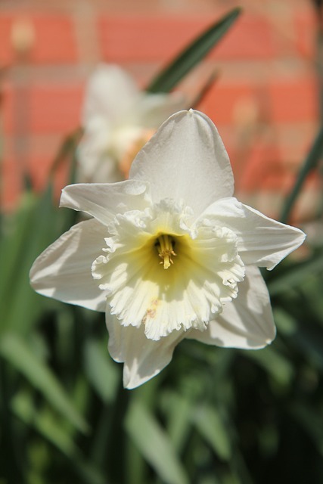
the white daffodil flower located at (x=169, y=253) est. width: 8 cm
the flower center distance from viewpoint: 36 cm
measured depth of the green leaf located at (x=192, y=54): 42 cm
